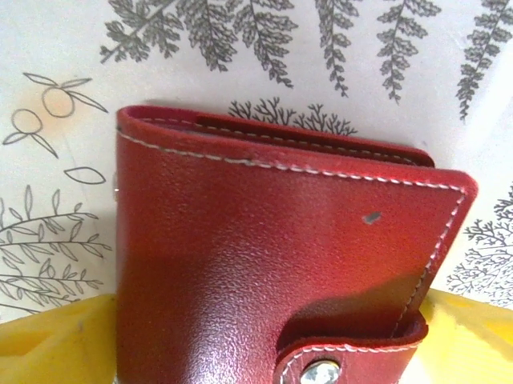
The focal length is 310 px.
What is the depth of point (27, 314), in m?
0.094
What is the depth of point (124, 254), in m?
0.067
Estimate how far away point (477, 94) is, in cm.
7.3
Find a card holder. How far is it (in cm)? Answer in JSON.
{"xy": [282, 250], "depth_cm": 6.2}
